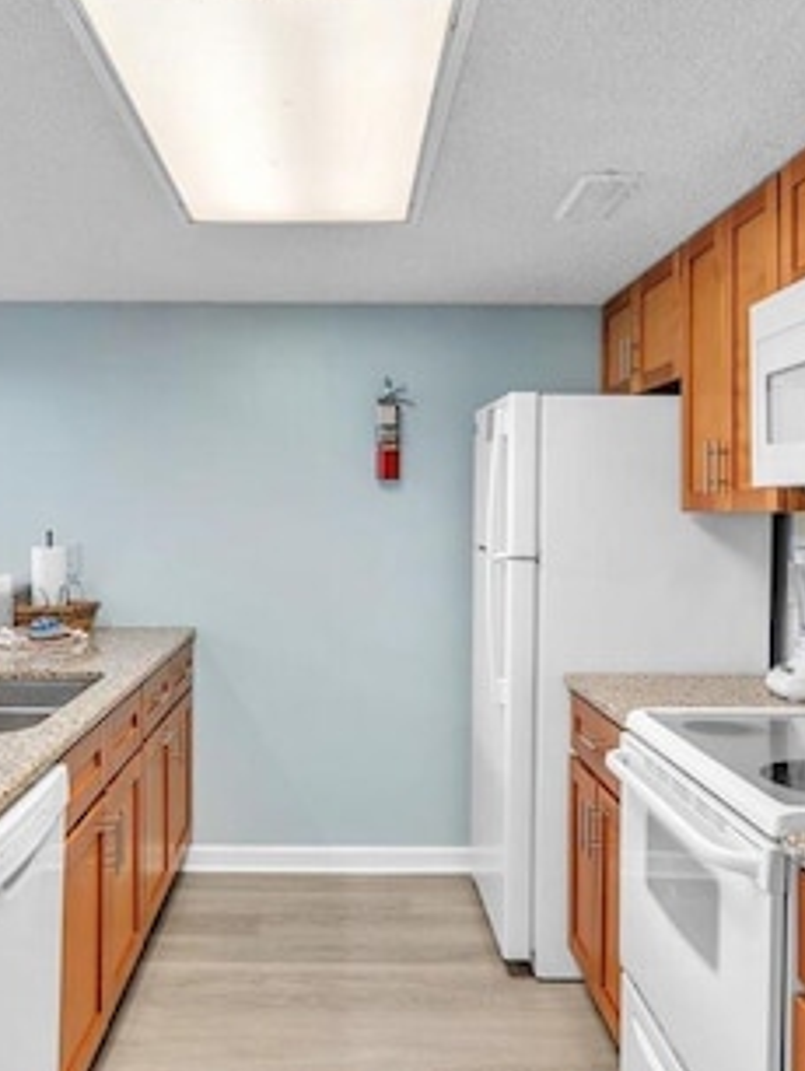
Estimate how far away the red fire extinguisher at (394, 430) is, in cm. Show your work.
Edges: (390, 379), (388, 485)
True span ~ 39.2 cm
Span in pixels = sqrt((390 - 388)**2 + (485 - 379)**2) = 106 px
Focal length ~ 1020 px
Distance from the camera = focal length * true span / span in pixels = 1020 * 39.2 / 106 = 377.2 cm
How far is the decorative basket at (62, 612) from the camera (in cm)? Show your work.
Edges: (15, 609), (99, 616)
True span ~ 29.0 cm
Span in pixels = sqrt((99 - 15)**2 + (616 - 609)**2) = 84 px
Distance from the camera = focal length * true span / span in pixels = 1020 * 29.0 / 84 = 352.1 cm
